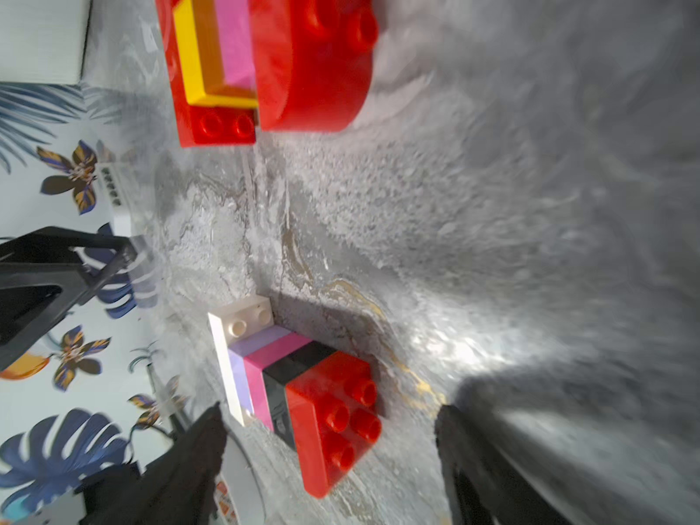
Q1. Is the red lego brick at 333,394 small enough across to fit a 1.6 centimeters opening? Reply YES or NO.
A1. NO

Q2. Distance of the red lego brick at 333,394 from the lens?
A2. 11 centimeters

